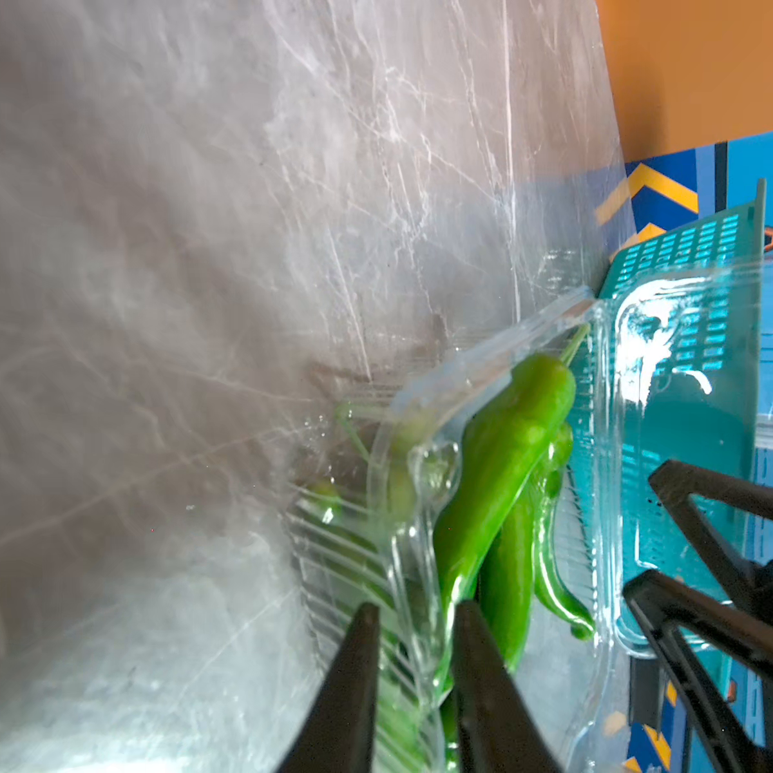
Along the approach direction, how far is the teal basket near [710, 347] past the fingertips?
Around 17.2 cm.
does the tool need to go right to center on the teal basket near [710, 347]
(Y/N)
Y.
